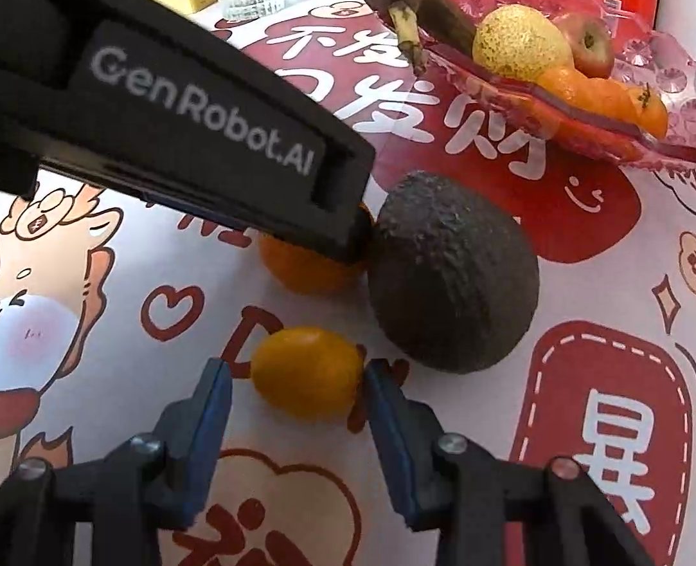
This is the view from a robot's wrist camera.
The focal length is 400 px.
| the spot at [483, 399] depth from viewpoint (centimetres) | 13 |
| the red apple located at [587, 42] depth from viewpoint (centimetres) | 20 |
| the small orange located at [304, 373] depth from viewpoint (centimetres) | 12 |
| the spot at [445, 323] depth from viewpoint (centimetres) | 10 |
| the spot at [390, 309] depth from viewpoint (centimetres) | 12 |
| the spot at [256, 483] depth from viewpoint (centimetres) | 12 |
